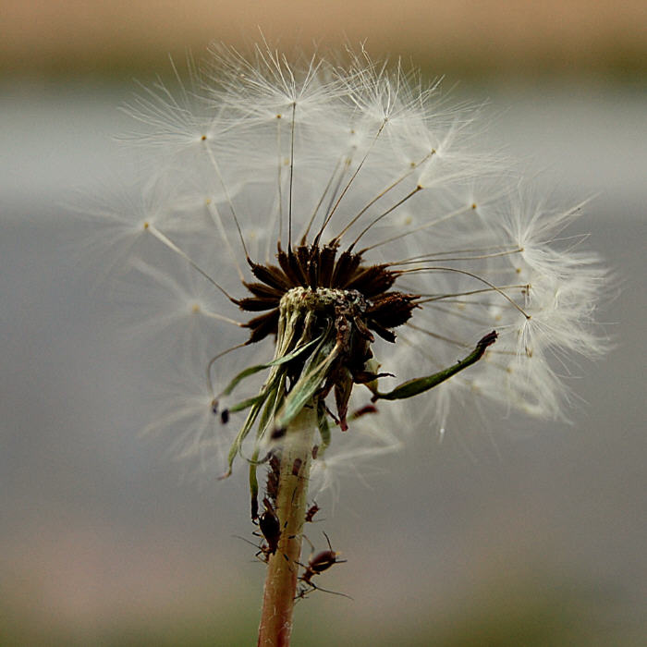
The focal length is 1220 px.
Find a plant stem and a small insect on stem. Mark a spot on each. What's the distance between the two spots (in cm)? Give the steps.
Plant stem: pixel (289, 531), depth ~ 8.6 cm
Small insect on stem: pixel (317, 569), depth ~ 8.7 cm
Gap across the image ~ 0.4 cm
Depth gap = 8.7 - 8.6 = 0.1 cm
Distance = sqrt(gap across the image**2 + depth gap**2) = sqrt(0.4**2 + 0.1**2) = 0.4 cm
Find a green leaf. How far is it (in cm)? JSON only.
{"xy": [437, 376], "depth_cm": 8.3}
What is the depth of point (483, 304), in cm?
10.4
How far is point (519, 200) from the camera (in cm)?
10.0
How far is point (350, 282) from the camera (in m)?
0.087
